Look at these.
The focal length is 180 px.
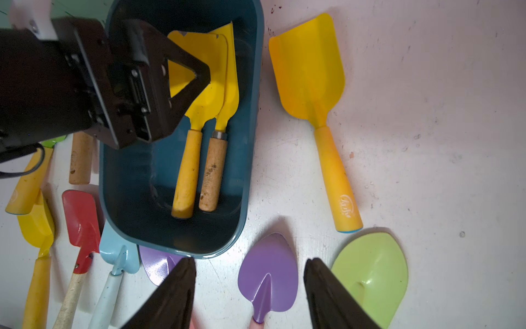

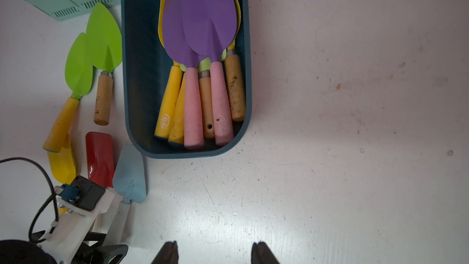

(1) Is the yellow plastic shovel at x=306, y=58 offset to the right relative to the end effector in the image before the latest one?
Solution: yep
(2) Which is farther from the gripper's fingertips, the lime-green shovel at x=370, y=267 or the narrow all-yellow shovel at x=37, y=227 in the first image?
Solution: narrow all-yellow shovel
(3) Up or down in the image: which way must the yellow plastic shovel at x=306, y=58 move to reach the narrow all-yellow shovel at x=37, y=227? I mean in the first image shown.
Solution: down
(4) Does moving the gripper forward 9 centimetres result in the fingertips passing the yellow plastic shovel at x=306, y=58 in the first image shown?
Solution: nope
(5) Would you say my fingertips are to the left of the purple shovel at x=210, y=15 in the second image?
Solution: nope
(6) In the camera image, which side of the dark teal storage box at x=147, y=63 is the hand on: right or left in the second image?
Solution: right
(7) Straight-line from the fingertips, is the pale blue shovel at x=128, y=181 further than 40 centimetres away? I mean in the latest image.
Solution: nope
